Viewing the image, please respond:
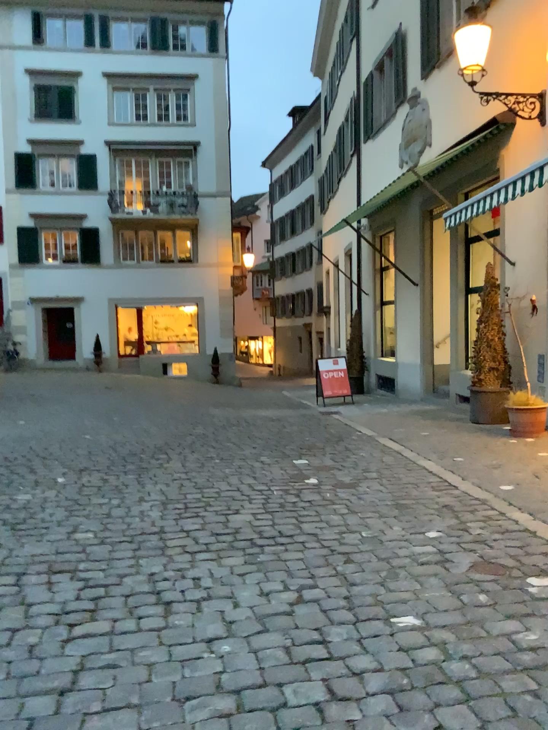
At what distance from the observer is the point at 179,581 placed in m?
3.11

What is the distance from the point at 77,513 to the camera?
166 inches

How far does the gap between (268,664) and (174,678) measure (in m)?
0.36

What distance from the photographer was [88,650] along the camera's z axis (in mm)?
2443

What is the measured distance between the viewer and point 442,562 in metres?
3.35

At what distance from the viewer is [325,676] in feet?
7.43

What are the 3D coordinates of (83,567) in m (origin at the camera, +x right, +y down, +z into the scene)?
(-1.04, 1.15, 3.30)

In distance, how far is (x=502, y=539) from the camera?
12.1ft

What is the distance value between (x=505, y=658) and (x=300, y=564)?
124cm

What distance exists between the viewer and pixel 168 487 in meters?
4.89

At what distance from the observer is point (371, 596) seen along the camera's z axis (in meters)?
2.93

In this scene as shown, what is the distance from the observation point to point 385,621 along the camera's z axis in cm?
267

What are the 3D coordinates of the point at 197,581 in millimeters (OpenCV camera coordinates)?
(-391, 1158, 3115)

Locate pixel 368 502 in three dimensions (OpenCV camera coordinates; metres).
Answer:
(0.71, 1.09, 4.53)
